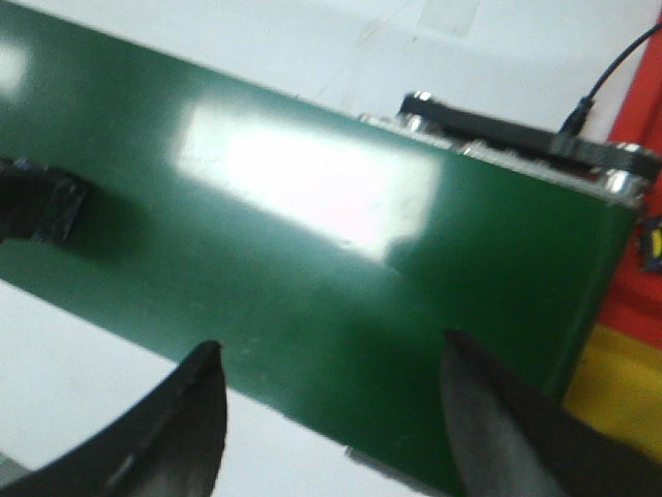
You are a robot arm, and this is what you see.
Q1. please estimate depth for the spot at [624, 135]
Give it in centimeters.
A1. roughly 25.3 centimetres

Q2. How far away from the viewer does the spot at [239, 145] sit? Give it in centimeters.
A2. roughly 24.9 centimetres

Q3. What distance separates the spot at [551, 222] from the camera? Give it in centimeters.
A3. roughly 22.0 centimetres

